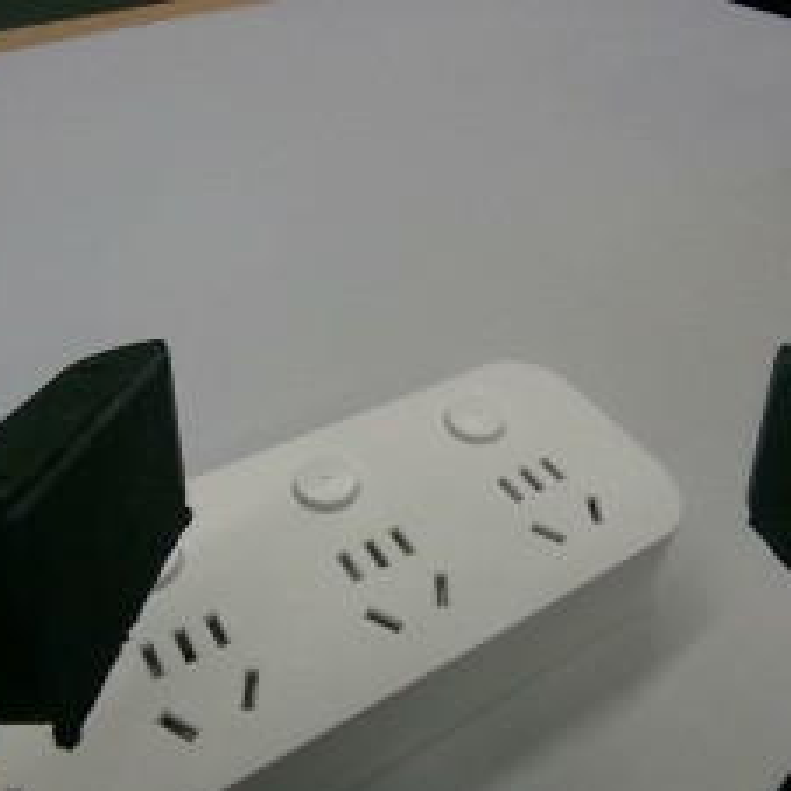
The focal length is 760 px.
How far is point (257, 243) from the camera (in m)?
0.307
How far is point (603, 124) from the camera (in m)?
0.410
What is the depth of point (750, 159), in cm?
38.6
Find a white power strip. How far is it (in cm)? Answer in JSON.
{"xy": [425, 547], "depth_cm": 16.3}
